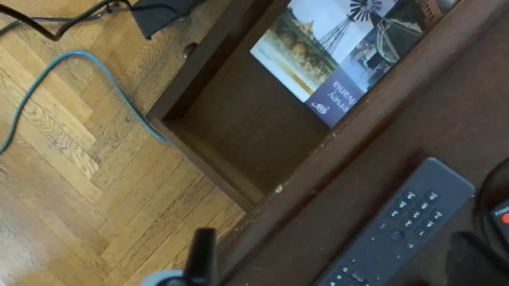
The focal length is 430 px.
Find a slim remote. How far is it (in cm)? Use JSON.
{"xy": [434, 191], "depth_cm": 33.7}
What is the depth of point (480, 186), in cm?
35.4
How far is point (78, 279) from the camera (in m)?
1.25
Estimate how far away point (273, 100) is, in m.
0.57
